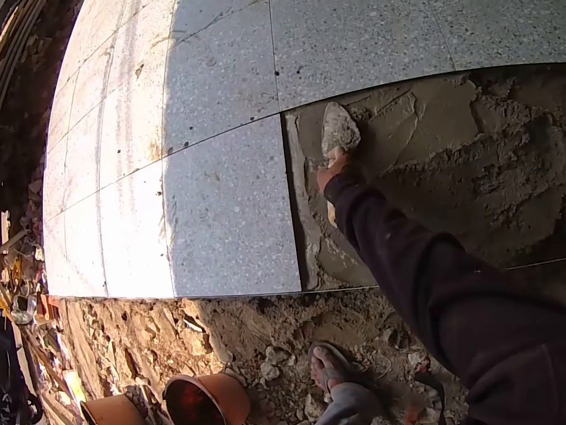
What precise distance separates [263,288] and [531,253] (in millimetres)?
572

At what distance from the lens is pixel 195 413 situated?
756 mm

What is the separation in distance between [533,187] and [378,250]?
36.6cm

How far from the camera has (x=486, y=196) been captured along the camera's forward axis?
488 millimetres

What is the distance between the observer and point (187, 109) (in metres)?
0.822

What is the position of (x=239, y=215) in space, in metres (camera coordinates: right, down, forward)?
(-0.101, 0.007, 0.713)

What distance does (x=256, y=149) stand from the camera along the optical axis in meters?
0.704

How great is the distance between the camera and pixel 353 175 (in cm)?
45.7

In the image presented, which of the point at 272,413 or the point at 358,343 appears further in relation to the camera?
the point at 272,413

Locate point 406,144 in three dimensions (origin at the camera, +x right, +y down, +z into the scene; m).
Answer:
(0.236, -0.136, 0.554)

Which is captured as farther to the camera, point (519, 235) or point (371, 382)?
point (371, 382)

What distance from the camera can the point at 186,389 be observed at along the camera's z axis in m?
0.792

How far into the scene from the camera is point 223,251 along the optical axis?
2.406 ft

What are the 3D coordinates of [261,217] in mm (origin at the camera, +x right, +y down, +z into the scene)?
(-49, 11, 686)

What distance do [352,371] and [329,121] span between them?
56.7 centimetres

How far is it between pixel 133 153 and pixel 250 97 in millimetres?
475

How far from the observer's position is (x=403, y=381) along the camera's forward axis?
0.616 metres

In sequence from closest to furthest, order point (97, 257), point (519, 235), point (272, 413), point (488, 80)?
point (519, 235), point (488, 80), point (272, 413), point (97, 257)

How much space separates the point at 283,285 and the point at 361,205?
0.309 metres

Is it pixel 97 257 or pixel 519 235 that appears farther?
pixel 97 257

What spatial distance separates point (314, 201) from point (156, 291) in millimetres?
560

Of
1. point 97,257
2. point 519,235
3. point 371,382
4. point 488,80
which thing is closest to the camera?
point 519,235

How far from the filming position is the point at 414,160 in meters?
0.543
